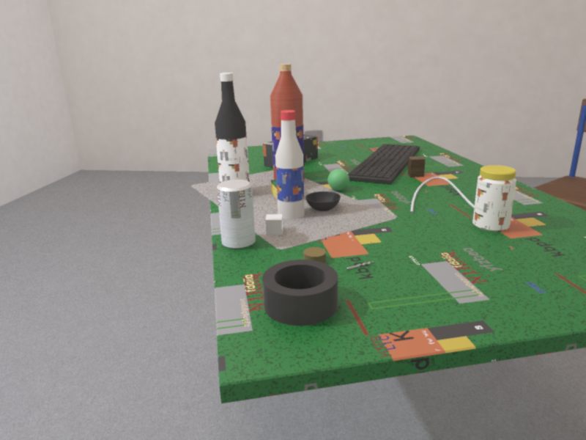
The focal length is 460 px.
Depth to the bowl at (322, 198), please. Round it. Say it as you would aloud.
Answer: Forty-four inches.
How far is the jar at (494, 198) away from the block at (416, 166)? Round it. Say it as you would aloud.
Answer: Sixteen inches.
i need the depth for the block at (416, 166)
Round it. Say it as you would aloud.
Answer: Fifty-one inches.
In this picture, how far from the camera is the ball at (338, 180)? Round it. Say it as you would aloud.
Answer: Forty-six inches.
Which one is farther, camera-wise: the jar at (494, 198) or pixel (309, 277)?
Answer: The jar at (494, 198).
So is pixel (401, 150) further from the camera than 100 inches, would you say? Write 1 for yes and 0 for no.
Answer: 0
